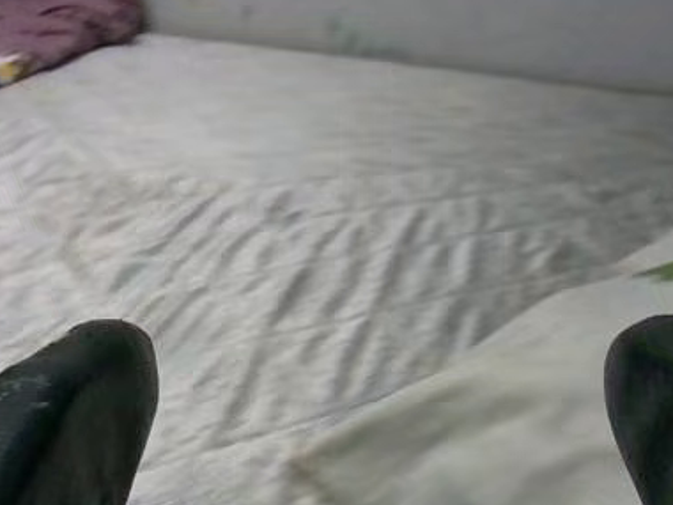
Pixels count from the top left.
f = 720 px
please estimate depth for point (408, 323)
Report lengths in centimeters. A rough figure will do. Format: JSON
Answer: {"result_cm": 57}
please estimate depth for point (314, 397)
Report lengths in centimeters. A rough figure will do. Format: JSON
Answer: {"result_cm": 47}
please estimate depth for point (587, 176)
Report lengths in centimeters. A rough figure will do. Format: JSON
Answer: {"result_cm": 91}
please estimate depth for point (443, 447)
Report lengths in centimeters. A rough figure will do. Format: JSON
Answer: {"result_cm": 32}
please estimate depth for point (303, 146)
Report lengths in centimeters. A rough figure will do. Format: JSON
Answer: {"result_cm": 93}
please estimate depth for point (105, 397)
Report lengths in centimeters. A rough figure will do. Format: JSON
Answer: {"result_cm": 8}
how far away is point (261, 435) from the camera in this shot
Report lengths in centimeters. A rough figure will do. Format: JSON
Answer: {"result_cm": 43}
